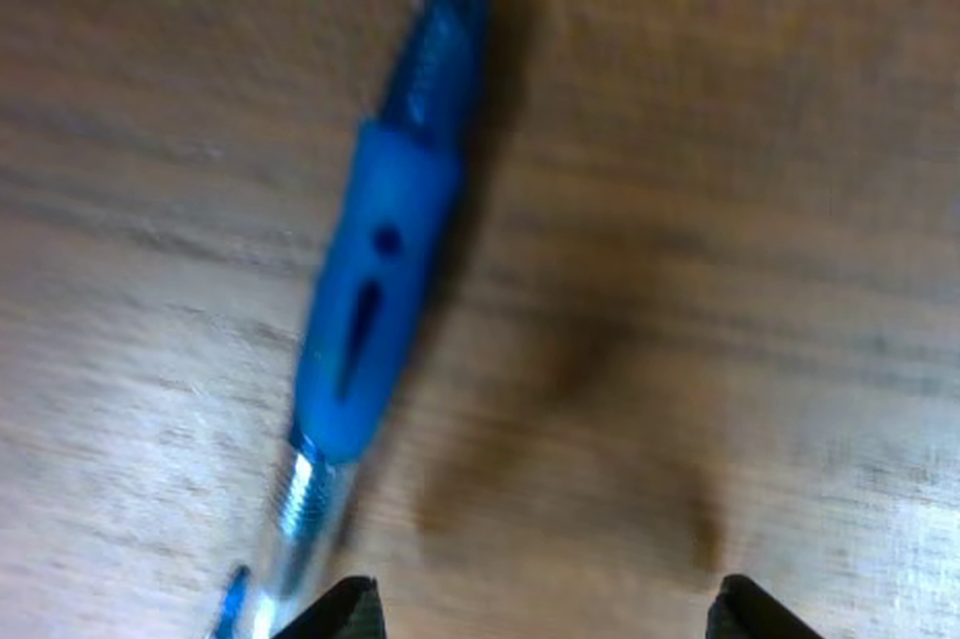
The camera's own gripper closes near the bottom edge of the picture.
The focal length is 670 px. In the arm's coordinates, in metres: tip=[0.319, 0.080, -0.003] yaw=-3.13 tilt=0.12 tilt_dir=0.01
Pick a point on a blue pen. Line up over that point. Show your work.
Blue pen: at (402, 187)
Spot straight below the gripper: (557, 574)
Offset right in the image ≈ -0.016 m
Offset up in the image ≈ 0.058 m
Image right, in the arm's axes = (cos(yaw), sin(yaw)) = (cos(-3.13), sin(-3.13)) = (-1.000, -0.012)
Image up, in the arm's axes = (-sin(yaw), cos(yaw)) = (0.012, -1.000)
Move = offset right × image right + offset up × image up = -0.016 × (-1.000, -0.012) + 0.058 × (0.012, -1.000) = (0.017, -0.058) m
Target = tip + move = (0.319, 0.080) + (0.017, -0.058) = (0.336, 0.022) m
Length of the move = √(0.017² + (-0.058)²) = 0.060 m
Lined up before the move (within 0.02 m)? 0.060 ≥ 0.02, so no
